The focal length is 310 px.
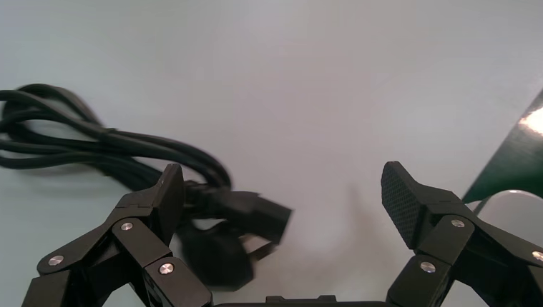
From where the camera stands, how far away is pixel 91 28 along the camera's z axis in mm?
771

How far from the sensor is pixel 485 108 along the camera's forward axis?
2.657 feet

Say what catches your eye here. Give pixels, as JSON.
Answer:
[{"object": "plugs", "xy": [259, 214]}]

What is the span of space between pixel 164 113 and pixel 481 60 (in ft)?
2.784

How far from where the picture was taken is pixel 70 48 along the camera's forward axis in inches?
29.53

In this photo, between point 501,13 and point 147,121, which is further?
point 501,13

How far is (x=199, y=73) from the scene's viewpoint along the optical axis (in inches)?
29.97

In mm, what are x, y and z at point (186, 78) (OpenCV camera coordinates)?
(-208, -183, 755)

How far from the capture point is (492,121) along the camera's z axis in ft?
2.624

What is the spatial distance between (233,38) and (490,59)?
0.697 metres

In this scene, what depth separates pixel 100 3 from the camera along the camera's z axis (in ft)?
2.601

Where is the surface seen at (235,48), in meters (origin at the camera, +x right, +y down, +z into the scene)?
(-0.093, -0.266, 0.789)

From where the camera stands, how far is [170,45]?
77.8cm

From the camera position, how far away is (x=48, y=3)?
78.2cm

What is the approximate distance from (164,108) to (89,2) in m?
0.369

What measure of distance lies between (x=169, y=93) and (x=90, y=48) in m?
0.236
